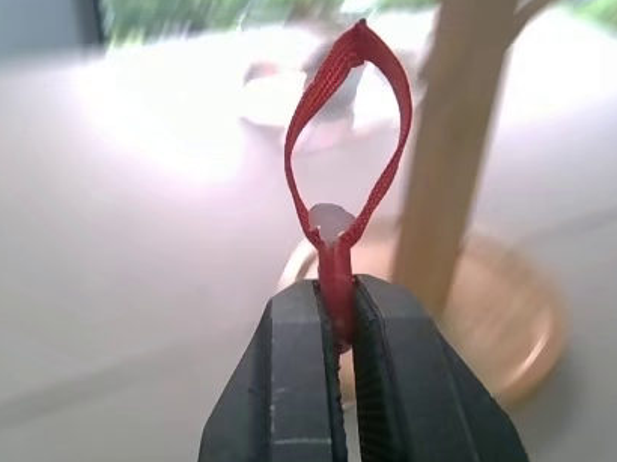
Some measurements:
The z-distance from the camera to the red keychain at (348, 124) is 19.6 inches.
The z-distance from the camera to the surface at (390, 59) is 4.2 inches.
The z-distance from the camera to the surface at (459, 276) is 12.3 inches.
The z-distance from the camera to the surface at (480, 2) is 8.2 inches.
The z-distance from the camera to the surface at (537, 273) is 12.6 inches.
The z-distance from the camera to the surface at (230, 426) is 2.5 inches.
